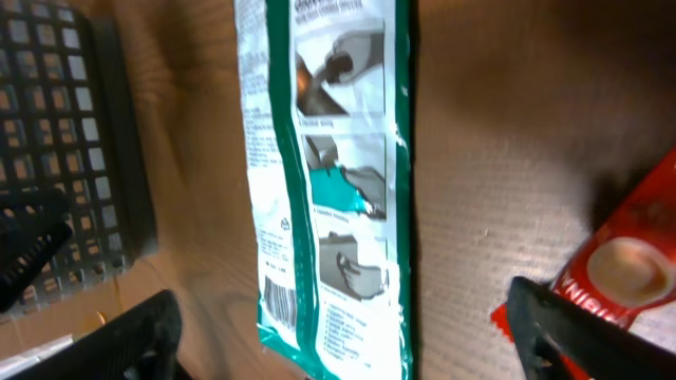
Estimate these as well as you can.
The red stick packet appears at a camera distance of 10 cm.
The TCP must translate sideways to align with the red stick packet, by 8 cm right.
